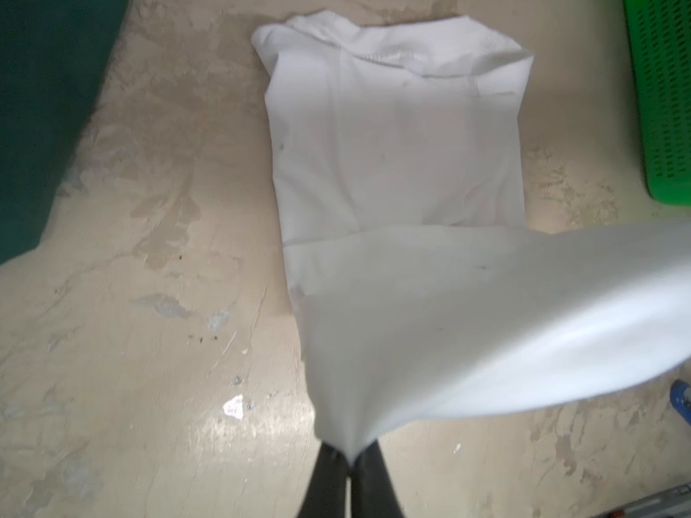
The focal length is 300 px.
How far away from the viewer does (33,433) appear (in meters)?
0.216

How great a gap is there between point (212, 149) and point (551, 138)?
37.4 cm

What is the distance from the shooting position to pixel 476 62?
0.319 metres

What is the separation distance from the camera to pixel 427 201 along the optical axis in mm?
302

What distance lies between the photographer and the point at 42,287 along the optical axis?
0.711ft

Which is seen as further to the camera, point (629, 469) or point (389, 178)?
point (629, 469)

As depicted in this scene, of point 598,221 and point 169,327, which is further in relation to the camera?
point 598,221

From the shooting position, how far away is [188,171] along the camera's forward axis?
0.242 meters

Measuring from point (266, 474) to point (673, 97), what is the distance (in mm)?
588

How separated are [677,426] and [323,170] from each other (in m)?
0.574

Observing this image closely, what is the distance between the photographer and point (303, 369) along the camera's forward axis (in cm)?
26.7

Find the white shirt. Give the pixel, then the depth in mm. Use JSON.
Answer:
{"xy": [395, 141], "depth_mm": 291}

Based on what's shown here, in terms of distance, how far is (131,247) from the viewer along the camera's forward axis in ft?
0.759

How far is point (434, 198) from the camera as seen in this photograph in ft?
0.996

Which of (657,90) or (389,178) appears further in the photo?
(657,90)

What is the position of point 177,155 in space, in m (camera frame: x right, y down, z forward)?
(-0.134, -0.078, 0.240)

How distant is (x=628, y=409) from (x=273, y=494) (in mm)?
442

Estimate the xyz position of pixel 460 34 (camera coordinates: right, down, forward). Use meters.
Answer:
(0.124, -0.226, 0.312)
